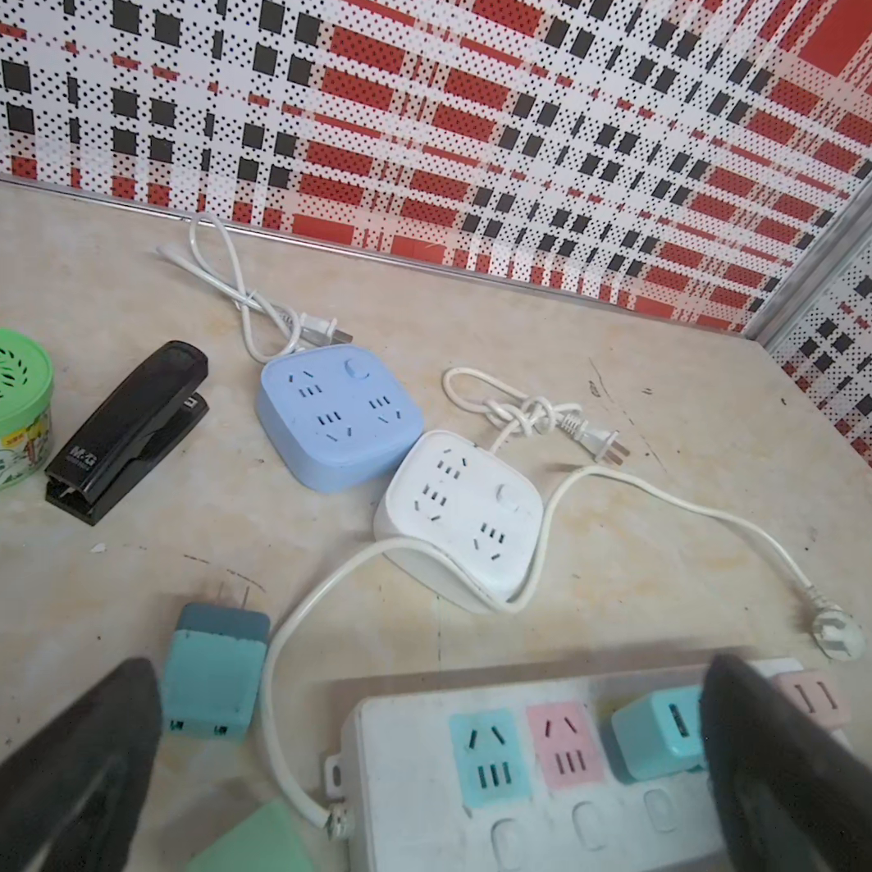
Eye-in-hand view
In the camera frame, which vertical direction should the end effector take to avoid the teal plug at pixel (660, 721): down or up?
up
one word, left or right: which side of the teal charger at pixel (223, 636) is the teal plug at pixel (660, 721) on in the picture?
right
